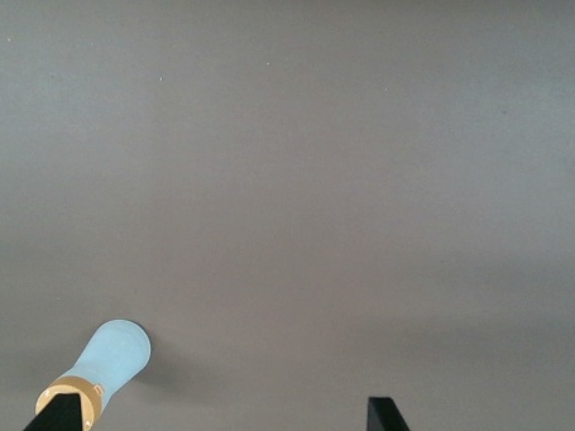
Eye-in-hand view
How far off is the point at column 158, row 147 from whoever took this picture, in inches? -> About 21.4 inches
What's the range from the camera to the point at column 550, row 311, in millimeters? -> About 571 millimeters
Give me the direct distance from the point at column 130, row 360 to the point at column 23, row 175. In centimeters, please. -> About 24.6 centimeters
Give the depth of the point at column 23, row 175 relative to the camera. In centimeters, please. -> About 54.5 centimeters
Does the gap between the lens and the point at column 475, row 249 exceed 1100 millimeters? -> No
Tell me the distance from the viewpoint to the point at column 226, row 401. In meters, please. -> About 0.579 meters
